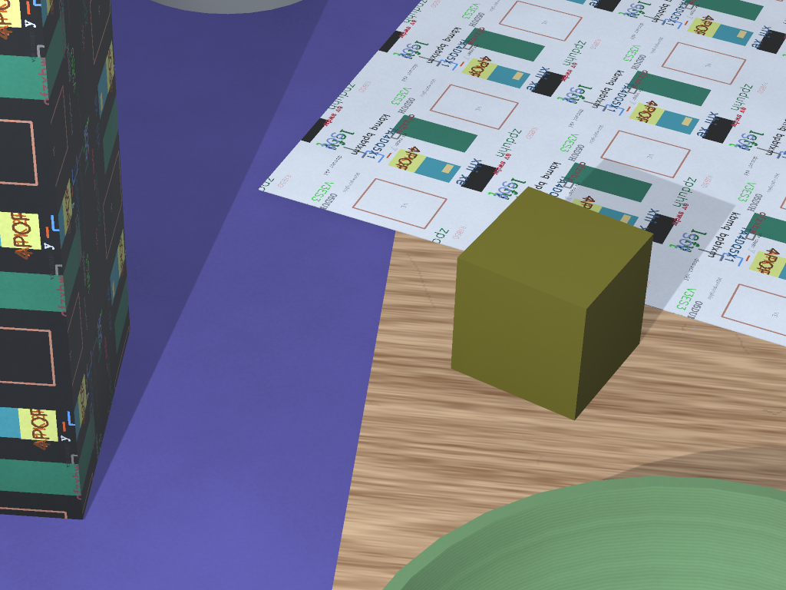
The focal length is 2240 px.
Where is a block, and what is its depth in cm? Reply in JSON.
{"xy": [550, 301], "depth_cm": 51.2}
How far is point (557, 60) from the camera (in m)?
0.65
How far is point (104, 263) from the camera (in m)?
0.51
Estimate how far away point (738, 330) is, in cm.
55.6
